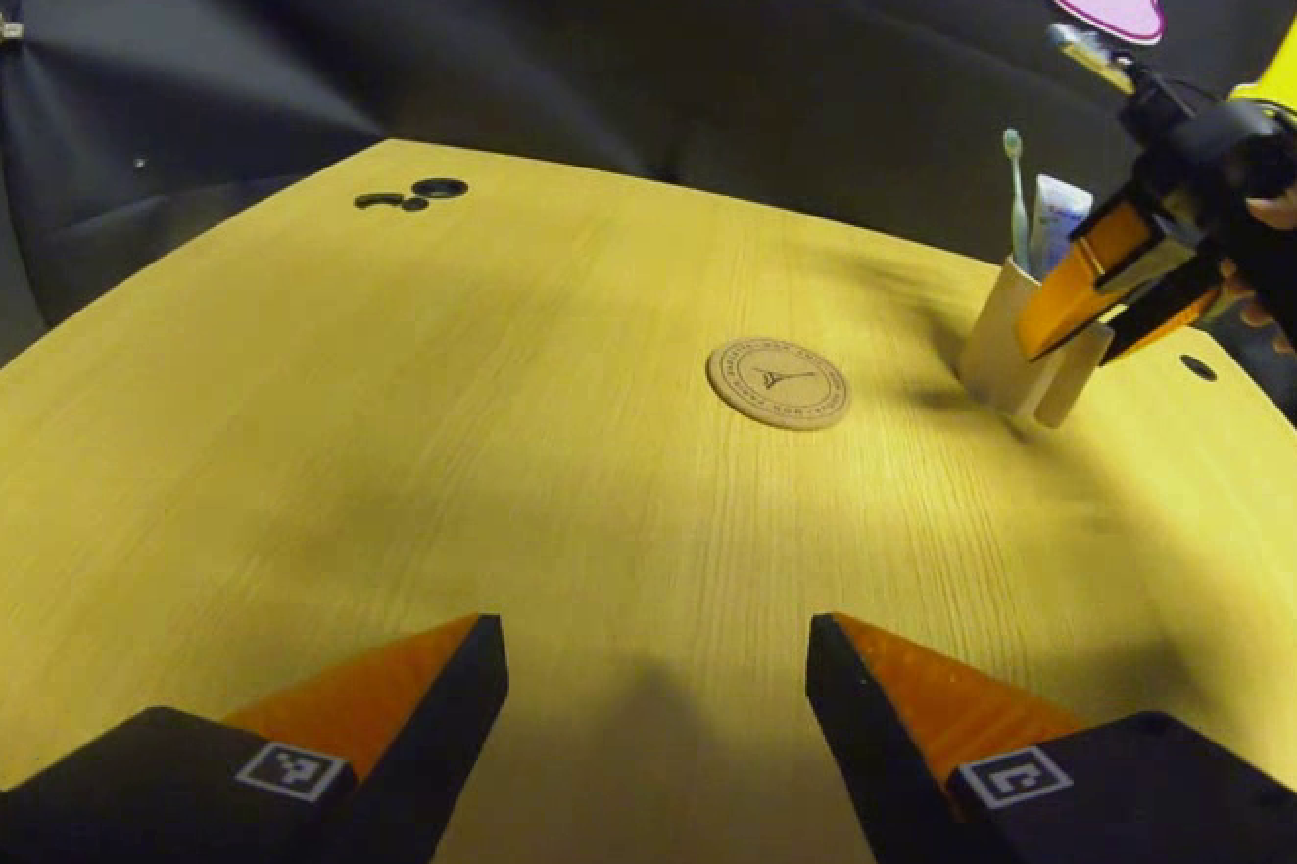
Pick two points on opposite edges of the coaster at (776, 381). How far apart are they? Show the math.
Actual size ≈ 8.9 cm
Edge pixels: (705, 365), (849, 401)
Size in the image = √((849 - 705)² + (401 - 365)²) = 148 px
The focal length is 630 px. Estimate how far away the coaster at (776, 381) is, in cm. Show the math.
Depth = focal length · actual size / size in the image = 630 · 8.9 / 148 = 37.9 cm
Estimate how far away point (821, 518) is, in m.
0.276
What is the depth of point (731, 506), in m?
0.273
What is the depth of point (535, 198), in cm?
53.5
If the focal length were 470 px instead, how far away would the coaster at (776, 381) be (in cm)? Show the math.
Depth = focal length · actual size / size in the image = 470 · 8.9 / 148 = 28.3 cm
